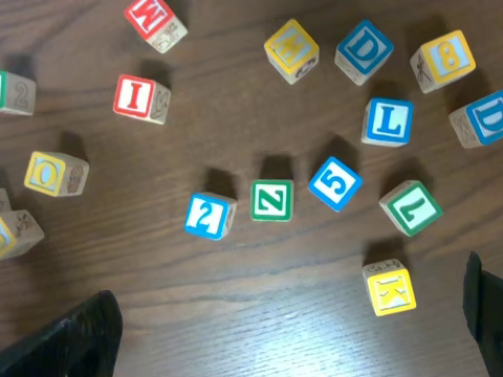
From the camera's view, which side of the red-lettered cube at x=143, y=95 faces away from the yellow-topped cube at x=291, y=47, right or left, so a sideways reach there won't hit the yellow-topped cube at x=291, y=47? left
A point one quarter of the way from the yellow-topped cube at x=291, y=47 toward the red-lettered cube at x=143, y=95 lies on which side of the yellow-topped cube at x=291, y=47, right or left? left
